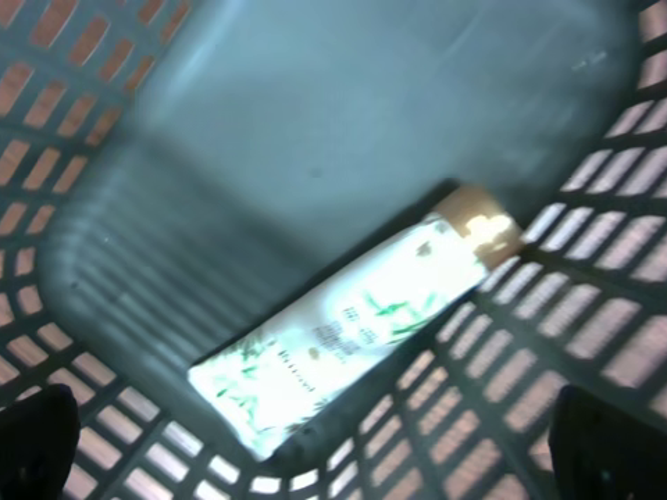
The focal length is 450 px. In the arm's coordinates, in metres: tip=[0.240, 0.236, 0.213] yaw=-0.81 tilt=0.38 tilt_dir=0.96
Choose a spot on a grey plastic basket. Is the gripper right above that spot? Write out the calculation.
Grey plastic basket: at (3, 82)
Going straight down, the gripper lands at: (327, 283)
Offset right in the image ≈ -0.140 m
Offset up in the image ≈ 0.098 m
Image right, in the arm's axes = (cos(yaw), sin(yaw)) = (cos(-0.81), sin(-0.81)) = (0.689, -0.724)
Image up, in the arm's axes = (-sin(yaw), cos(yaw)) = (0.724, 0.689)
Move = offset right × image right + offset up × image up = -0.140 × (0.689, -0.724) + 0.098 × (0.724, 0.689) = (-0.026, 0.169) m
Goal = tip + move = (0.240, 0.236) + (-0.026, 0.169) = (0.214, 0.405) m
Distance to move = √((-0.026)² + 0.169²) = 0.171 m
Lined up (within 0.02 m)? 0.171 ≥ 0.02, so no
